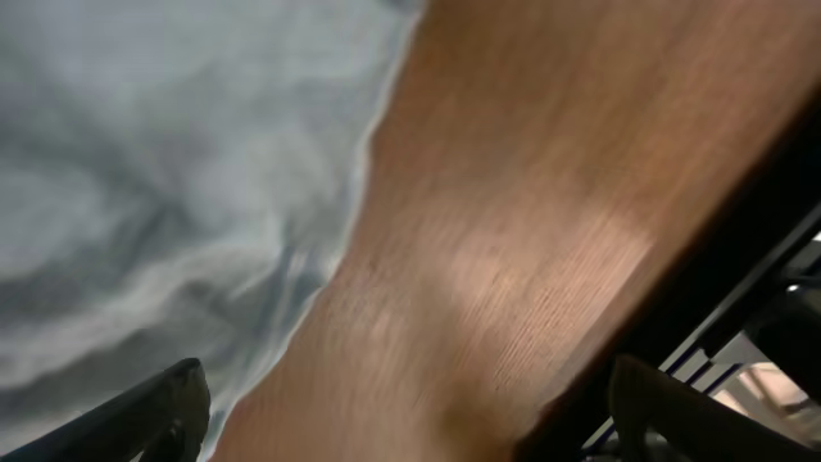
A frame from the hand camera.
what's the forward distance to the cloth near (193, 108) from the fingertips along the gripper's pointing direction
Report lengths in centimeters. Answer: 2.4 cm
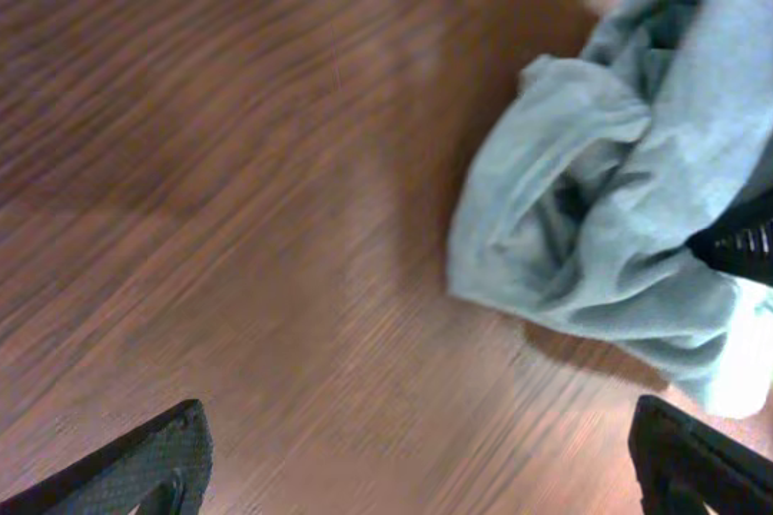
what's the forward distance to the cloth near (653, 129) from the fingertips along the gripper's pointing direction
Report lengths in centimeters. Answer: 9.5 cm
